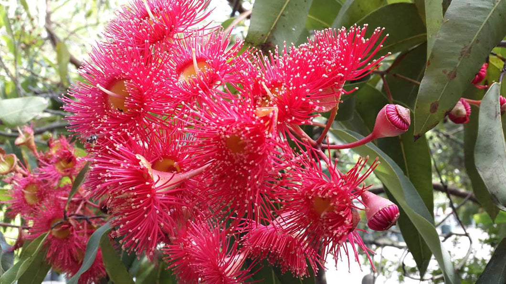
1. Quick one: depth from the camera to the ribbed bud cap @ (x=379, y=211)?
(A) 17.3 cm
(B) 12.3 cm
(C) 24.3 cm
(C) 24.3 cm
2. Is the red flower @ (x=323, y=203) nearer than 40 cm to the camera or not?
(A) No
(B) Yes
(B) Yes
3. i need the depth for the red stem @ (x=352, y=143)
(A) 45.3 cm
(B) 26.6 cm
(B) 26.6 cm
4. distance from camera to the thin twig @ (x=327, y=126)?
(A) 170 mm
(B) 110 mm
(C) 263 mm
(C) 263 mm
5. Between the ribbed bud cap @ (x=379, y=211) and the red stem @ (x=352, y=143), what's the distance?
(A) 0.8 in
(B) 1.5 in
(B) 1.5 in
